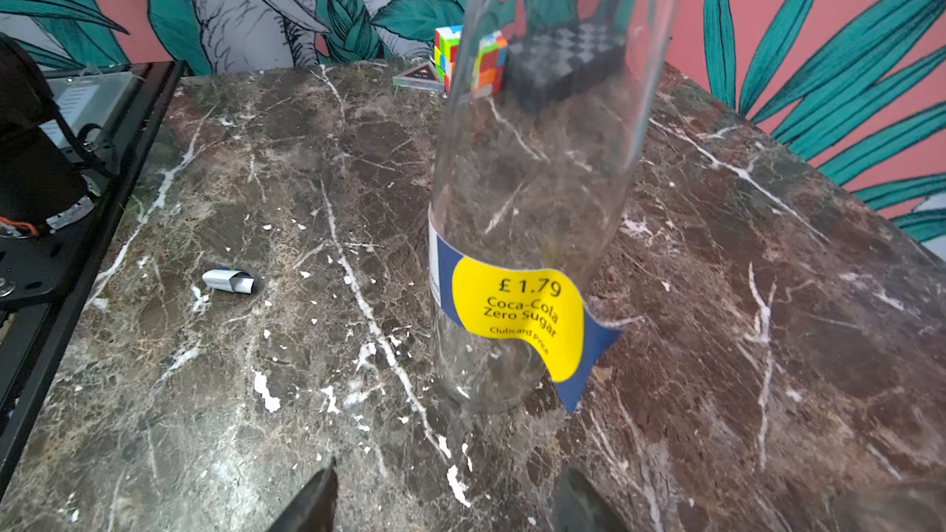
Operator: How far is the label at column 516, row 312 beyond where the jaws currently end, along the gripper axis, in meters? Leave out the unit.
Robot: 0.061
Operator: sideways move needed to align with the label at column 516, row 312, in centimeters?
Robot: right 2.9
